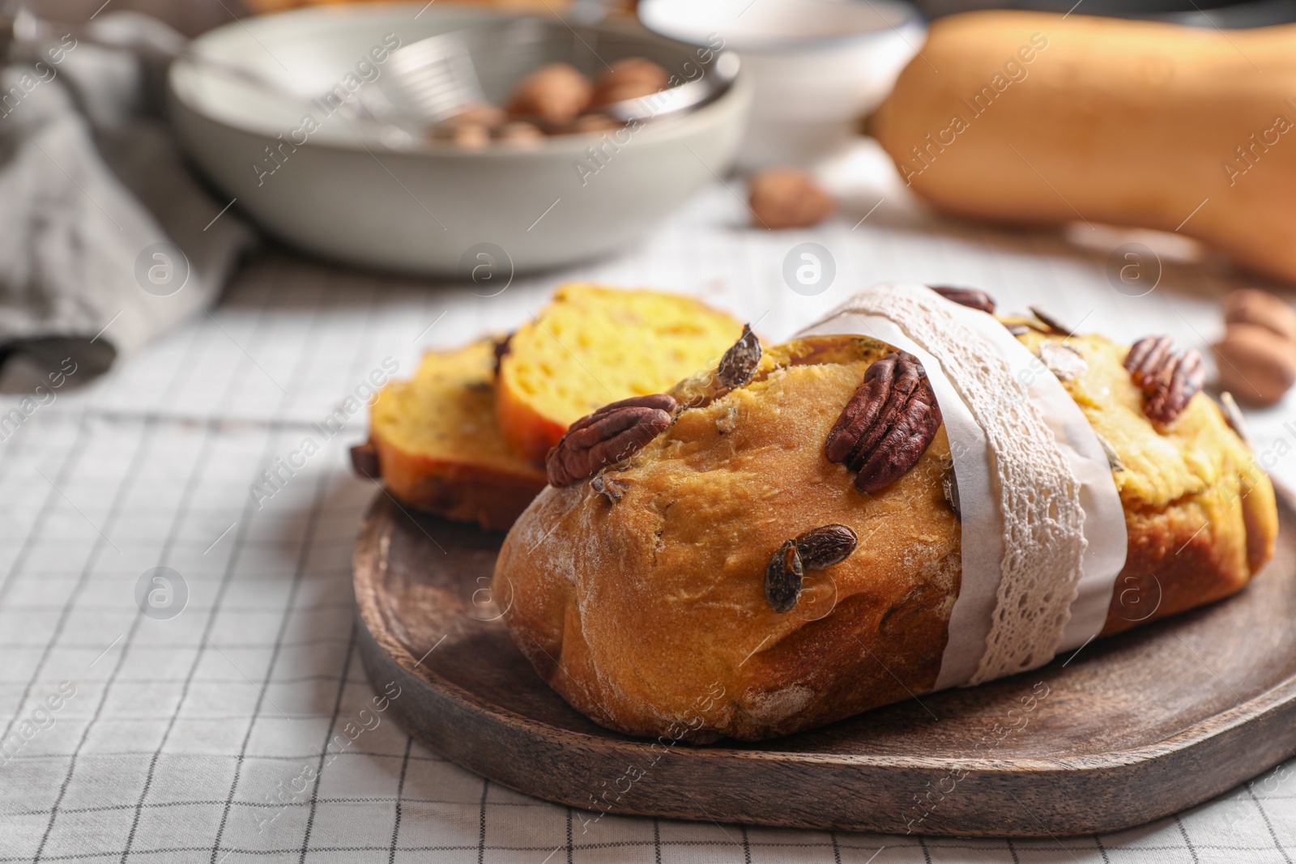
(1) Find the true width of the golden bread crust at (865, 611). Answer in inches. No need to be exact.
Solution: Roughly 3 in.
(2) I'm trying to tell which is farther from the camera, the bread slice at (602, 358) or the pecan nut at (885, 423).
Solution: The farther one is the bread slice.
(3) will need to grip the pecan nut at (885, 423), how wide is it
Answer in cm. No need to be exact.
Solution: I'd say 2 cm.
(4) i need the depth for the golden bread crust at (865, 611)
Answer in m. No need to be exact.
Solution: The camera is 0.38 m from the golden bread crust at (865, 611).
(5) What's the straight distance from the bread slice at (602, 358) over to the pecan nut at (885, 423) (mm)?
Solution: Straight line: 148 mm.
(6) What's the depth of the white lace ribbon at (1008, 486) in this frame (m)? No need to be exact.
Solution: Somewhere near 0.38 m.
